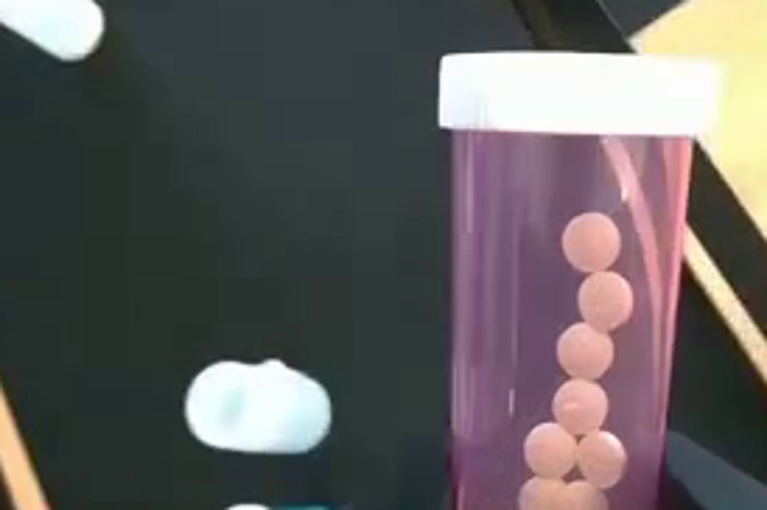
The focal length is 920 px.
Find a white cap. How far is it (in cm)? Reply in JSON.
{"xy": [527, 93], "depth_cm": 8.3}
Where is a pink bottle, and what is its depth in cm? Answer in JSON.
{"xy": [578, 124], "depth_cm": 8.4}
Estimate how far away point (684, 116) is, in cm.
8.5
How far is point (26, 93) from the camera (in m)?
0.45
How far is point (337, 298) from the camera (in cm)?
38.9
